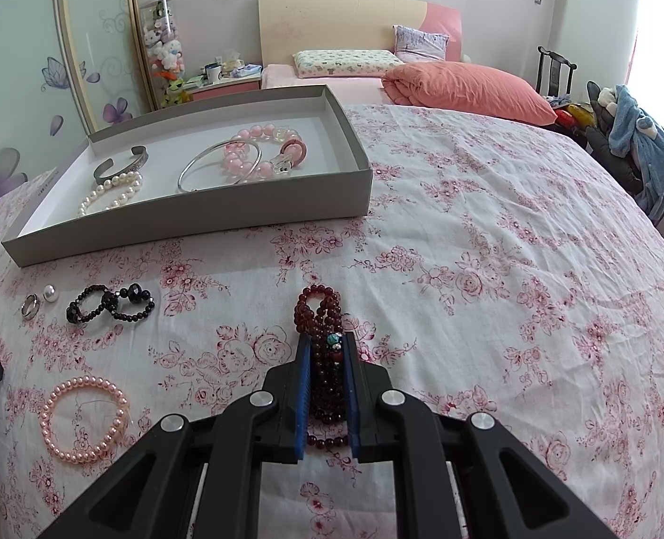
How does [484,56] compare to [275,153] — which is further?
[484,56]

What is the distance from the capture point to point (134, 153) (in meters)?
0.26

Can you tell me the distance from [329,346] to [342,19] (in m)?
2.17

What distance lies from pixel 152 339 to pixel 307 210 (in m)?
0.12

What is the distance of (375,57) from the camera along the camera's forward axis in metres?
1.45

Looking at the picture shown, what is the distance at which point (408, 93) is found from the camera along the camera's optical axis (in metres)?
1.08

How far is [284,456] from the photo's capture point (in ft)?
0.20

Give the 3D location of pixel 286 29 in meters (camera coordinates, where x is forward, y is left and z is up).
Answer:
(1.441, 0.293, 1.599)

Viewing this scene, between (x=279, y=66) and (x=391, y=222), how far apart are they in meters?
1.95

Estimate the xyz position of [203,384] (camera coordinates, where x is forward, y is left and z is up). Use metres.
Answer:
(0.115, 0.058, -0.052)

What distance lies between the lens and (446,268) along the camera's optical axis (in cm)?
16.0

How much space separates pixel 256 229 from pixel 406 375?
122 millimetres

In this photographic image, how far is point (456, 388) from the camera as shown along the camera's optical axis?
4.54 inches

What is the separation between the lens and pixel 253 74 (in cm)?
149.5

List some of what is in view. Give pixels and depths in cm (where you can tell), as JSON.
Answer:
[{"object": "dark red bead bracelet", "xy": [321, 308]}, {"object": "pink bead bracelet", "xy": [262, 152]}, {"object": "orange pillow", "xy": [465, 91], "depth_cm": 86.4}]

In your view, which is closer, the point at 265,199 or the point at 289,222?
the point at 265,199

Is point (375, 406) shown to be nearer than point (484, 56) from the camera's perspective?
Yes

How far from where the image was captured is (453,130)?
11.62 inches
